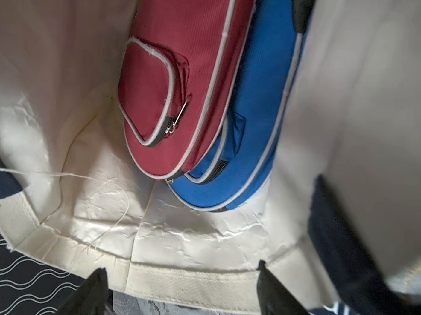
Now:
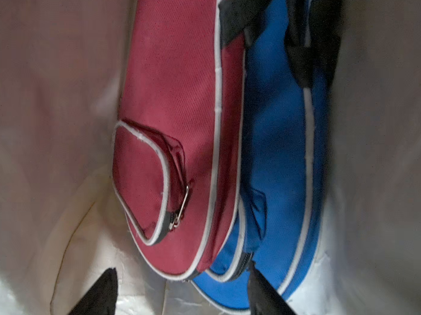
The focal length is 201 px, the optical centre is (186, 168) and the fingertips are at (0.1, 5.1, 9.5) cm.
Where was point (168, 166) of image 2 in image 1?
[174, 77]
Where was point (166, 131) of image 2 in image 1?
[177, 49]
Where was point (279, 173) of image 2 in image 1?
[260, 102]
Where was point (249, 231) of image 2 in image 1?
[227, 145]
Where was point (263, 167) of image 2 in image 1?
[248, 96]
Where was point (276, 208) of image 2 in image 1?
[251, 131]
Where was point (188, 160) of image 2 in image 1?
[191, 76]
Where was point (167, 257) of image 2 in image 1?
[157, 161]
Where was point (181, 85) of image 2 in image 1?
[197, 8]
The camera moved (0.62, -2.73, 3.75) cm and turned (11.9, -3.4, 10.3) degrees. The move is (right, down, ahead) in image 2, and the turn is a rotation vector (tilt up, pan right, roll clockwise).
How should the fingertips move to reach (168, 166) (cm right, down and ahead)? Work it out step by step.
Match in image 1: (174, 77)
Lens distortion: small, but non-square pixels can throw off triangulation
Depth by eye: about 14.2 cm
Right of the camera = (x - centre x) * depth / focal length = (168 - 186) * 14.2 / 201 = -1.3 cm
Down from the camera = (y - centre y) * depth / focal length = (166 - 168) * 14.2 / 201 = -0.1 cm
Offset = (right, down, depth) - fingertips = (-1.3, -0.1, 14.2) - (0.1, 5.1, 9.5) = (-1.4, -5.2, 4.7) cm
Would the fingertips close on that exact spot? no
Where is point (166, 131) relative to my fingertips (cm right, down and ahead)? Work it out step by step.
Match in image 1: (177, 49)
Lens distortion: small, but non-square pixels can throw off triangulation
Depth by eye: about 15.2 cm
Right of the camera: about -1.5 cm
Down from the camera: about -2.6 cm
Offset = (right, down, depth) - fingertips = (-1.5, -2.6, 15.2) - (0.1, 5.1, 9.5) = (-1.6, -7.7, 5.7) cm
Would the fingertips close on that exact spot? no
